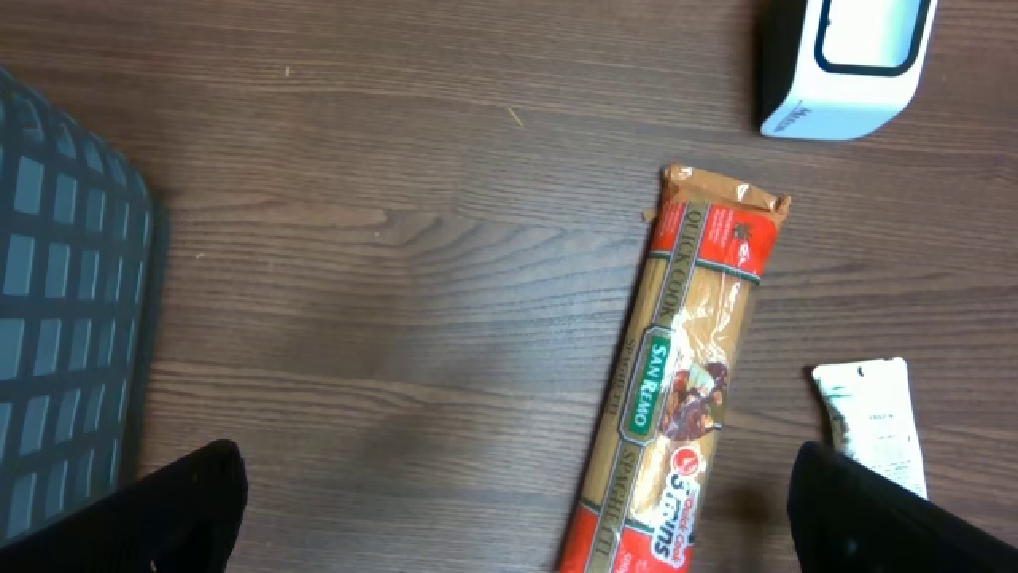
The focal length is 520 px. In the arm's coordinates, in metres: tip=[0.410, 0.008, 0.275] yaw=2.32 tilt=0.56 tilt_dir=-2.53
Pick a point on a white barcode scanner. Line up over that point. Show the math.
White barcode scanner: pixel (843, 48)
Going straight down, the gripper lands at: (475, 373)
Gap right in the picture ≈ 0.242 m
Gap up in the picture ≈ 0.222 m
Picture right, in the arm's axes = (cos(yaw), sin(yaw)) = (cos(2.32), sin(2.32)) = (-0.681, 0.732)
Picture up, in the arm's axes = (-sin(yaw), cos(yaw)) = (-0.732, -0.681)
Move = gap right × picture right + gap up × picture up = 0.242 × (-0.681, 0.732) + 0.222 × (-0.732, -0.681) = (-0.327, 0.026) m
Goal = tip + move = (0.410, 0.008) + (-0.327, 0.026) = (0.083, 0.034) m
Distance to move = √((-0.327)² + 0.026²) = 0.328 m
Already lined up (within 0.02 m)? 0.328 ≥ 0.02, so no
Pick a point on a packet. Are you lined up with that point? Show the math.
Packet: pixel (719, 215)
Going straight down, the gripper lands at: (475, 373)
Gap right in the picture ≈ 0.167 m
Gap up in the picture ≈ 0.112 m
Picture right, in the arm's axes = (cos(yaw), sin(yaw)) = (cos(2.32), sin(2.32)) = (-0.681, 0.732)
Picture up, in the arm's axes = (-sin(yaw), cos(yaw)) = (-0.732, -0.681)
Move = gap right × picture right + gap up × picture up = 0.167 × (-0.681, 0.732) + 0.112 × (-0.732, -0.681) = (-0.196, 0.046) m
Goal = tip + move = (0.410, 0.008) + (-0.196, 0.046) = (0.214, 0.054) m
Distance to move = √((-0.196)² + 0.046²) = 0.201 m
Lined up (within 0.02 m)? 0.201 ≥ 0.02, so no
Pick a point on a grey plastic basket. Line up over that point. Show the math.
Grey plastic basket: pixel (80, 214)
Going straight down, the gripper lands at: (475, 373)
Gap right in the picture ≈ -0.214 m
Gap up in the picture ≈ 0.087 m
Picture right, in the arm's axes = (cos(yaw), sin(yaw)) = (cos(2.32), sin(2.32)) = (-0.681, 0.732)
Picture up, in the arm's axes = (-sin(yaw), cos(yaw)) = (-0.732, -0.681)
Move = gap right × picture right + gap up × picture up = -0.214 × (-0.681, 0.732) + 0.087 × (-0.732, -0.681) = (0.082, -0.216) m
Goal = tip + move = (0.410, 0.008) + (0.082, -0.216) = (0.492, -0.208) m
Distance to move = √(0.082² + (-0.216)²) = 0.231 m
Already lined up (within 0.02 m)? 0.231 ≥ 0.02, so no
